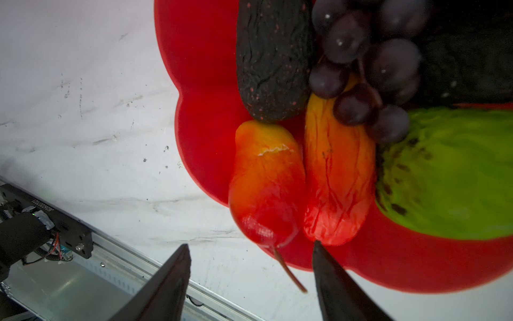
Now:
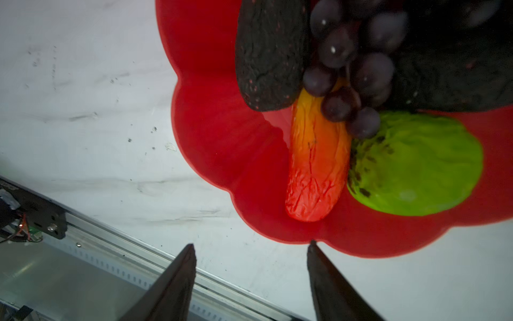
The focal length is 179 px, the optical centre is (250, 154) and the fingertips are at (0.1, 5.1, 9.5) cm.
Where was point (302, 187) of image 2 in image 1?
[320, 204]
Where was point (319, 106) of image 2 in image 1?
[332, 109]
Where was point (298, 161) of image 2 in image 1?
[313, 174]
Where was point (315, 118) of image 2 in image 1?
[329, 123]
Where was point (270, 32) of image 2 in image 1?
[268, 35]
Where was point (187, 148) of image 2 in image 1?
[192, 165]
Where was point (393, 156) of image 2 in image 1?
[432, 161]
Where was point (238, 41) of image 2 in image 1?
[237, 51]
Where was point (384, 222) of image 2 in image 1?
[429, 247]
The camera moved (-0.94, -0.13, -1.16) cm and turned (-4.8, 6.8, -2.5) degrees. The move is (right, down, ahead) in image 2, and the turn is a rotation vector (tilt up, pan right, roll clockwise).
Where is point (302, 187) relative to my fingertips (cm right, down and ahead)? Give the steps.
In image 1: (320, 204)
Lens distortion: small
Corrected for the turn = (320, 204) rotated by (4.8, -6.8, 2.5) degrees = (294, 189)
Shift in x = 294 - 302 = -8 px, too small to triangulate
Estimated depth ≈ 13.1 cm
Right of the camera = (x - centre x) * depth / focal length = (302 - 250) * 13.1 / 179 = 3.8 cm
Down from the camera = (y - centre y) * depth / focal length = (187 - 154) * 13.1 / 179 = 2.4 cm
From the fingertips = (right, down, depth) - fingertips = (3.8, 2.4, 13.1) - (0.1, 5.1, 9.5) = (3.7, -2.7, 3.6) cm
Would the fingertips close on that exact spot? no
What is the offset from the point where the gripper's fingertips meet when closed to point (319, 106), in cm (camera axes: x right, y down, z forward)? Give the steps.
In image 1: (332, 109)
Lens distortion: small
Corrected for the turn = (332, 109) rotated by (4.8, -6.8, 2.5) degrees = (311, 98)
Shift in x = 311 - 319 = -8 px, too small to triangulate
Estimated depth ≈ 11.7 cm
Right of the camera ≈ 4.5 cm
Down from the camera ≈ -2.9 cm
From the fingertips = (right, down, depth) - fingertips = (4.5, -2.9, 11.7) - (0.1, 5.1, 9.5) = (4.4, -8.0, 2.2) cm
Would the fingertips close on that exact spot? no
